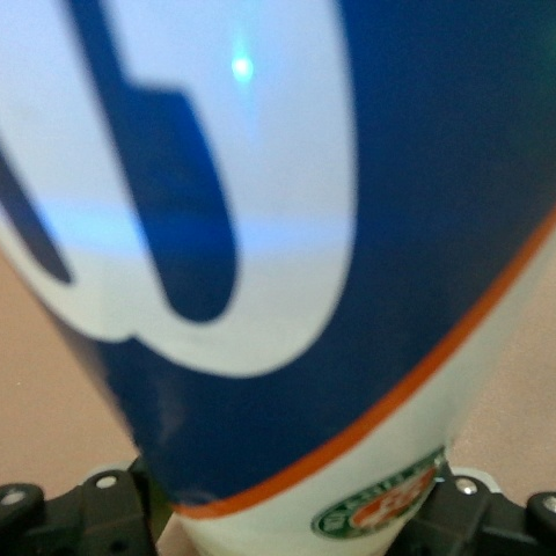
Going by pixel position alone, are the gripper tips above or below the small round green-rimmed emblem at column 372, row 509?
Above.
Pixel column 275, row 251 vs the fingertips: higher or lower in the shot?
Higher.
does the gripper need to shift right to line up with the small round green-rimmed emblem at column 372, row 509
Yes.
